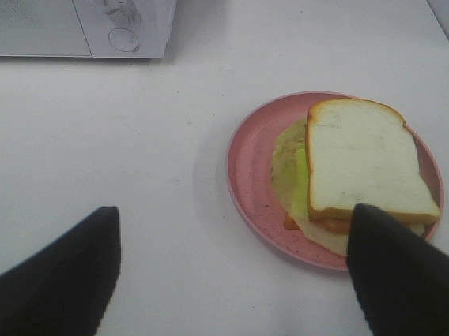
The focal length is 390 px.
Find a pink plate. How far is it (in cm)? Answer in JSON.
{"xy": [251, 146], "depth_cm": 43.7}
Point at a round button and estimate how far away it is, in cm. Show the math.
Pixel: (122, 39)
Endpoints: (109, 40), (137, 40)
Span in the image = 137 - 109 = 28 px
Actual span ≈ 3.5 cm
Depth = focal length * actual span / span in the image = 390 * 3.5 / 28 = 48.8 cm
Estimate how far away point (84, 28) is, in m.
0.482
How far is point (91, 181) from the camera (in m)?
0.415
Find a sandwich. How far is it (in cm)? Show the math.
Pixel: (349, 154)
Endpoints: (277, 197), (416, 153)
Span in the image = sqrt((416 - 277)^2 + (197 - 153)^2) = 146 px
Actual span ≈ 13.8 cm
Depth = focal length * actual span / span in the image = 390 * 13.8 / 146 = 36.9 cm
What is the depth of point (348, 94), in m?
0.506
